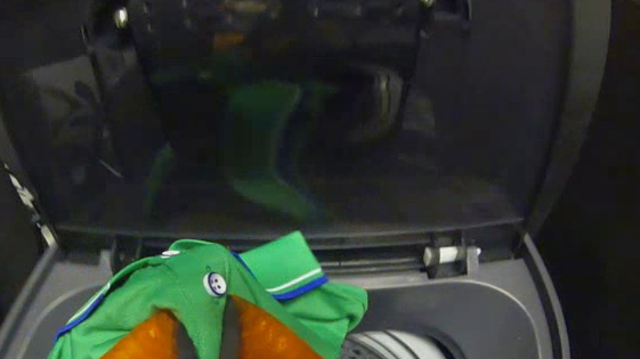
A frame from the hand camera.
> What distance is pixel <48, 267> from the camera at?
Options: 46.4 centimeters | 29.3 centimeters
29.3 centimeters
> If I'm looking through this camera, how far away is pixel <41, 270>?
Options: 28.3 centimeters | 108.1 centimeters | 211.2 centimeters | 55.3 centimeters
28.3 centimeters
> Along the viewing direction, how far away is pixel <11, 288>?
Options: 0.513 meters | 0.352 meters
0.513 meters
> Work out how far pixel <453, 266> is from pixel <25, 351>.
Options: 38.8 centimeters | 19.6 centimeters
38.8 centimeters
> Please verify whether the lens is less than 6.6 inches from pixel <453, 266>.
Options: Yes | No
No
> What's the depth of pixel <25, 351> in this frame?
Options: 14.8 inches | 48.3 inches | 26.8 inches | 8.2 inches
8.2 inches
